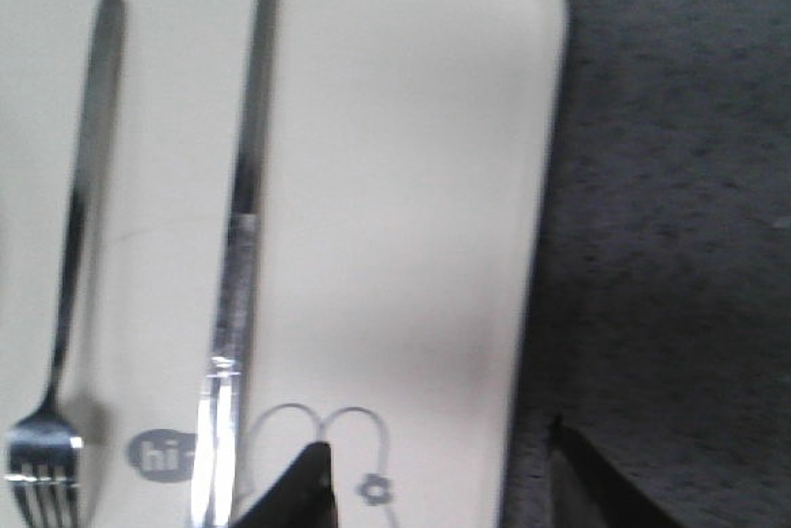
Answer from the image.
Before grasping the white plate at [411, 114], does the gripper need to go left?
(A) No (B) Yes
B

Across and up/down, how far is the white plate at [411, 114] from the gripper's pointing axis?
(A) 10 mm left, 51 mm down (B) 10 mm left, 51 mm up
B

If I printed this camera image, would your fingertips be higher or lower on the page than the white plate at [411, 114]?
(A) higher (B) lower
B

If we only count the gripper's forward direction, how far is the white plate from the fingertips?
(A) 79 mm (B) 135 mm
B

